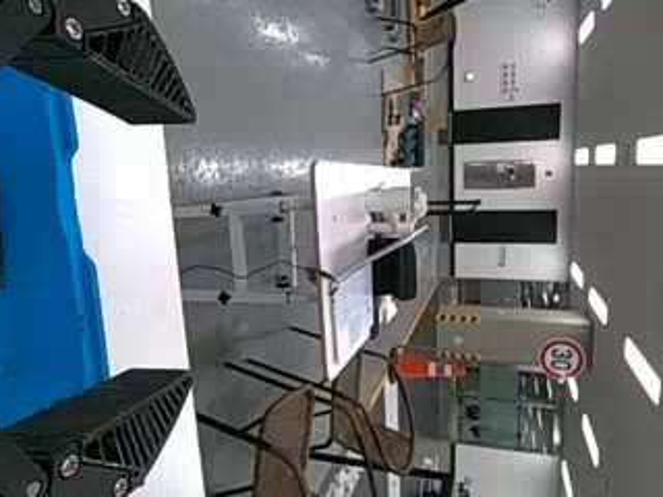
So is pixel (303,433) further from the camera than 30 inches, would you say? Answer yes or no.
yes
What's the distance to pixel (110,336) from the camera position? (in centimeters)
48.5
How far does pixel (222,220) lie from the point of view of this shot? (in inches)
78.6
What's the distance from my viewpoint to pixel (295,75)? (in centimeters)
270.5
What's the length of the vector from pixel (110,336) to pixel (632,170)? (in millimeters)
5970
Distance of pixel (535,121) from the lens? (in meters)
7.918
